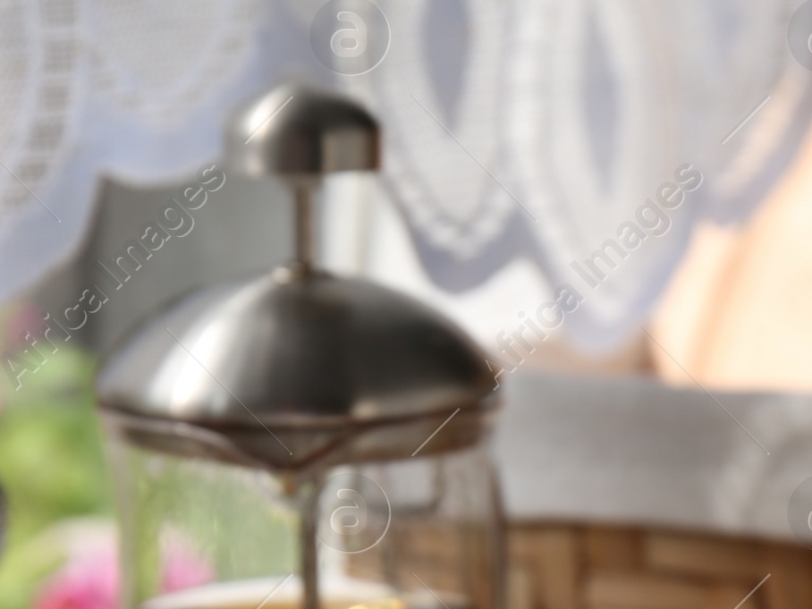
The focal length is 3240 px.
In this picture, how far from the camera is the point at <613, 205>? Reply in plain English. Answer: It's roughly 686 millimetres from the lens.
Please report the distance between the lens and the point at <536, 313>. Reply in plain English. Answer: The depth is 688 millimetres.
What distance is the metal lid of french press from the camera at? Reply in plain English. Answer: That's 598 millimetres.
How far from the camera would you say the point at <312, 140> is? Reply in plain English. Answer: 599 millimetres from the camera.
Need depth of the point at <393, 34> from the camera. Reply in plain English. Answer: Roughly 664 millimetres from the viewpoint.
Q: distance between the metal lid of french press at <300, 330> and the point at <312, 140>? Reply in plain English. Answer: ~35 millimetres
